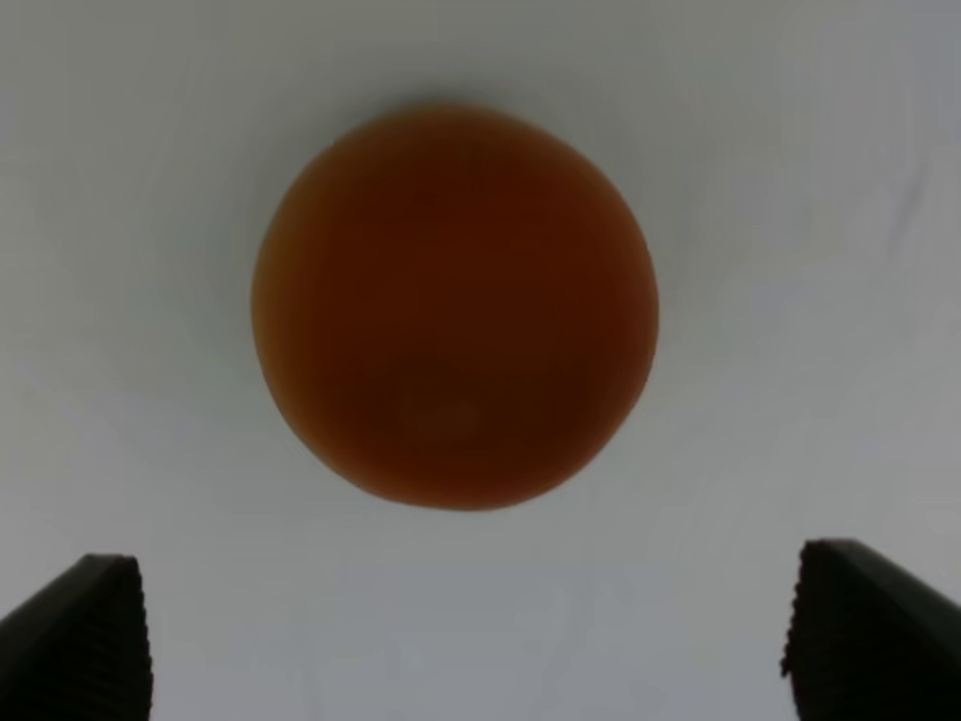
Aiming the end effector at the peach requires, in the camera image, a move up.
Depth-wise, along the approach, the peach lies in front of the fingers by three centimetres.
